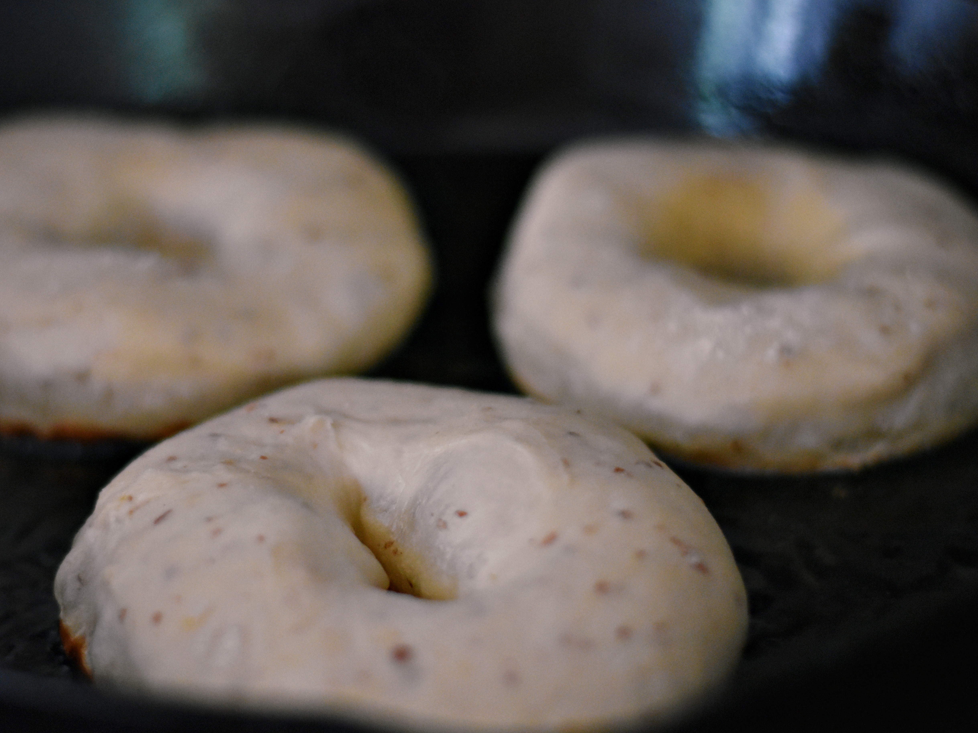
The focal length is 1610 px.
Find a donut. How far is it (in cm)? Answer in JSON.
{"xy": [407, 566], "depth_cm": 23.6}
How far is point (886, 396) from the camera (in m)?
0.261
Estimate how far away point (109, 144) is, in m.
0.315
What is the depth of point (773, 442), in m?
0.262
